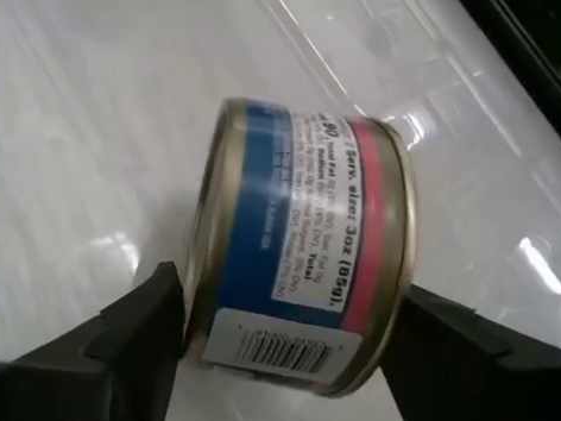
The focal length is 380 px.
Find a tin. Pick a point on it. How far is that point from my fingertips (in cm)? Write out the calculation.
Where the fingertips would meet: at (276, 281), depth ≈ 10.9 cm
Tin: at (302, 251), depth ≈ 7.9 cm
Ahead = object depth − fingertip depth = 7.9 − 10.9 = -3.0 cm
Right of the fingertips ≈ 0.3 cm
Down from the fingertips ≈ -1.1 cm
Total distance = √(ahead² + right² + down²) = √((-3.0)² + 0.3² + (-1.1)²) = 3.2 cm
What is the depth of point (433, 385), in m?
0.069
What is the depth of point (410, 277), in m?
0.081
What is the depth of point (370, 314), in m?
0.081
